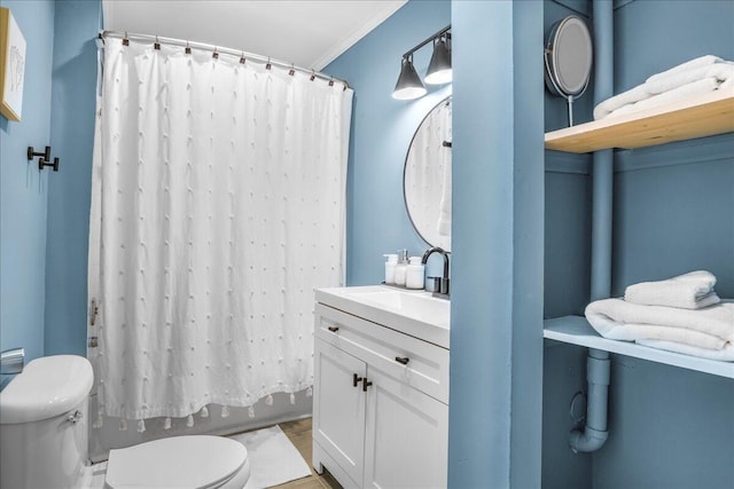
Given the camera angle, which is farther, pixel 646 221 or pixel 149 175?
pixel 149 175

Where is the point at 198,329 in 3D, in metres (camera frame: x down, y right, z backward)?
(0.46, -0.90, -2.15)

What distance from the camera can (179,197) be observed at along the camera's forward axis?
6.88 ft

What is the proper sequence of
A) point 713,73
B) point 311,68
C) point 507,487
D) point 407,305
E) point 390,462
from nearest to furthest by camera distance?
point 713,73
point 507,487
point 390,462
point 407,305
point 311,68

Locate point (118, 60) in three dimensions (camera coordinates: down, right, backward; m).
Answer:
(-0.91, -1.23, -1.97)

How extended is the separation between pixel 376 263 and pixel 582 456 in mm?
1459

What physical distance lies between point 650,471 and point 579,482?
20 cm

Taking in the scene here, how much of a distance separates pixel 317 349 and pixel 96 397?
112 centimetres

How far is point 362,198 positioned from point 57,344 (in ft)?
5.76

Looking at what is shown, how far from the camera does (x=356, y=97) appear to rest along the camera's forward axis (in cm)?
266

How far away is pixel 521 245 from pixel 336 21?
6.77 feet

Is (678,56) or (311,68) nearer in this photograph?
(678,56)

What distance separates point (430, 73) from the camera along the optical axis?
182cm

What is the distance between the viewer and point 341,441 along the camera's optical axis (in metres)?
1.77

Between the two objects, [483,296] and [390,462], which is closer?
[483,296]

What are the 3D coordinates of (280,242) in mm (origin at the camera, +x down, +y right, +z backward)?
(-14, -516, -2379)

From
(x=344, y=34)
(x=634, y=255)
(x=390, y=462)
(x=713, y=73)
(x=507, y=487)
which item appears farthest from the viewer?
(x=344, y=34)

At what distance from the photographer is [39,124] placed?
1566 millimetres

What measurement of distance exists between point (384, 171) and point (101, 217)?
1.50 meters

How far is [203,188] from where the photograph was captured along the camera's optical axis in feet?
7.08

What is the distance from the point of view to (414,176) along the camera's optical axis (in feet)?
7.04

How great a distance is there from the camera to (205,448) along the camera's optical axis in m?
1.40

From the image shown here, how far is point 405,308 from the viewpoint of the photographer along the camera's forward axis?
1.98m
